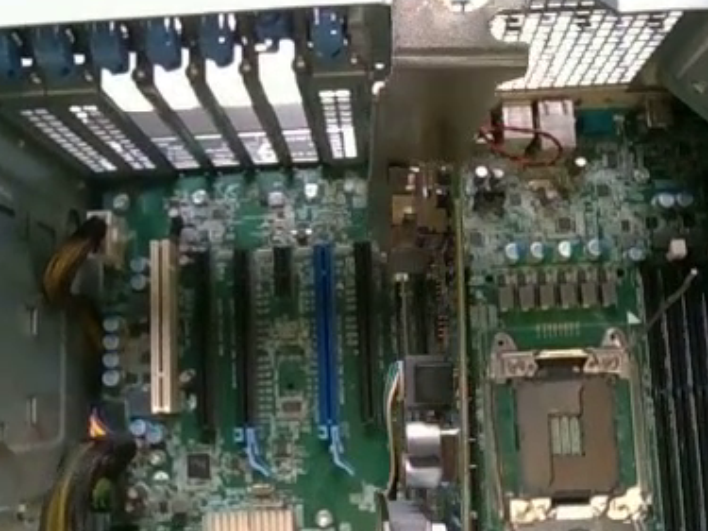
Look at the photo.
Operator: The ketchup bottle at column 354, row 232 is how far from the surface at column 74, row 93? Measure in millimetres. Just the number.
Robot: Not in the image.
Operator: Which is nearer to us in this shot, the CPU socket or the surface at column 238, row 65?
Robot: surface at column 238, row 65
